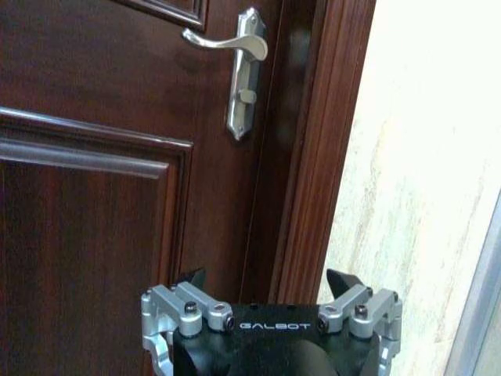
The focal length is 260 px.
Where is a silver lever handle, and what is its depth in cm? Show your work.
Pixel: (253, 45)
Opposite edges: (189, 41), (267, 49)
Size in the image = sqrt((267 - 189)**2 + (49 - 41)**2) = 78 px
True size ~ 11.1 cm
Distance from the camera = focal length * true size / size in the image = 260 * 11.1 / 78 = 37.0 cm
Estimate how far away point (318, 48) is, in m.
0.335
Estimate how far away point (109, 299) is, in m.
0.401
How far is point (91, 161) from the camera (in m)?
0.353
